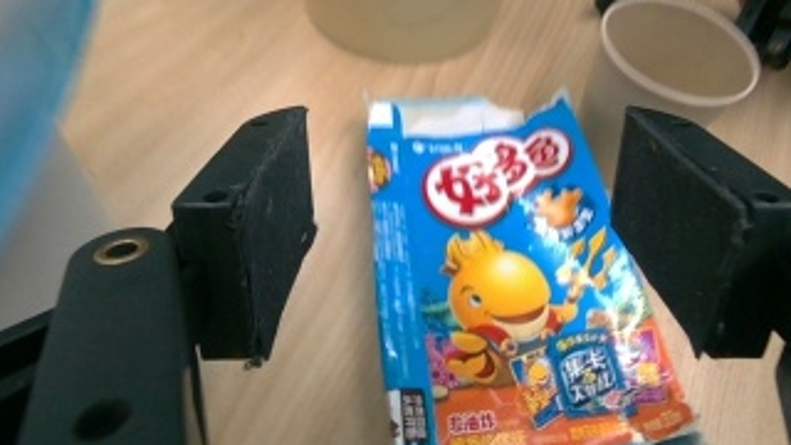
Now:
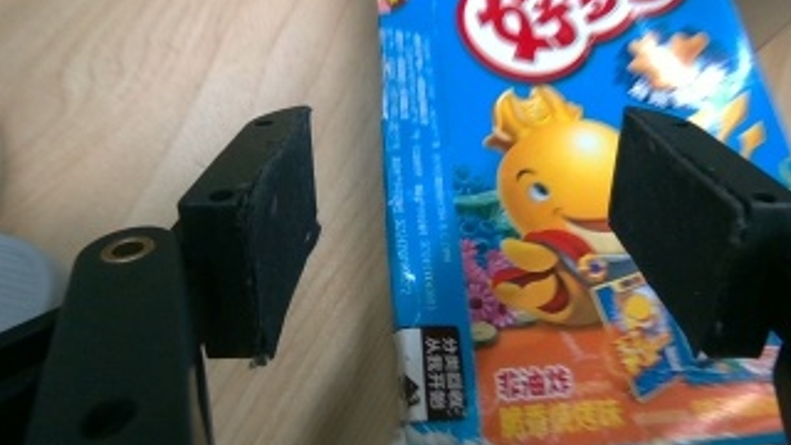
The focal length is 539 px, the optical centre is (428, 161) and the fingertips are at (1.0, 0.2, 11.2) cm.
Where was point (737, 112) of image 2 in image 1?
[600, 240]
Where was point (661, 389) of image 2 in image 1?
[550, 422]
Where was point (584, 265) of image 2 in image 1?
[504, 346]
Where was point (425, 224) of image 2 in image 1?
[402, 325]
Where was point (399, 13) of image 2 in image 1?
[383, 190]
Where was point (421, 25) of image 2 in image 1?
[398, 197]
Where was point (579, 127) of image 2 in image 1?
[502, 256]
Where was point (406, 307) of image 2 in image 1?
[391, 377]
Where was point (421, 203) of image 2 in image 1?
[399, 312]
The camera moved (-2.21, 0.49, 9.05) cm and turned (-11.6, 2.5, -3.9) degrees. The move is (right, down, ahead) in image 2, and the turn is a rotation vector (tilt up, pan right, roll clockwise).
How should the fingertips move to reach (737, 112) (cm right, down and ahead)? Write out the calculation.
Same point in image 1: (600, 240)
Lens distortion: small
Corrected for the turn = (600, 240) rotated by (11.6, -2.5, 3.9) degrees = (571, 140)
Disparity in x = 571 - 737 = -166 px
Pixels from centre = 571 - 428 = 143 px
Depth = (focal length * move right - pixels from centre * move ahead) / disparity = (539 * (-2.21) - 143 * 9.05) / (-166) = (-1191.19 - 1294.15) / (-166) = -2485.34 / (-166) = 15.0 cm
Right of the camera = (x - centre x) * depth / focal length = (737 - 428) * 15.0 / 539 = 8.6 cm
Down from the camera = (y - centre y) * depth / focal length = (112 - 161) * 15.0 / 539 = -1.4 cm
Offset = (right, down, depth) - fingertips = (8.6, -1.4, 15.0) - (1.0, 0.2, 11.2) = (7.6, -1.6, 3.8) cm
Between the fingers? no
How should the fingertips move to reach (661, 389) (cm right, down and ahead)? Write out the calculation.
Same point in image 1: (550, 422)
Lens distortion: small
Corrected for the turn = (550, 422) rotated by (11.6, -2.5, 3.9) degrees = (505, 302)
Disparity in x = 505 - 661 = -156 px
Pixels from centre = 505 - 428 = 77 px
Depth = (focal length * move right - pixels from centre * move ahead) / disparity = (539 * (-2.21) - 77 * 9.05) / (-156) = (-1191.19 - 696.85) / (-156) = -1888.04 / (-156) = 12.1 cm
Right of the camera = (x - centre x) * depth / focal length = (661 - 428) * 12.1 / 539 = 5.2 cm
Down from the camera = (y - centre y) * depth / focal length = (389 - 161) * 12.1 / 539 = 5.1 cm
Offset = (right, down, depth) - fingertips = (5.2, 5.1, 12.1) - (1.0, 0.2, 11.2) = (4.2, 4.9, 0.9) cm
Between the fingers? no
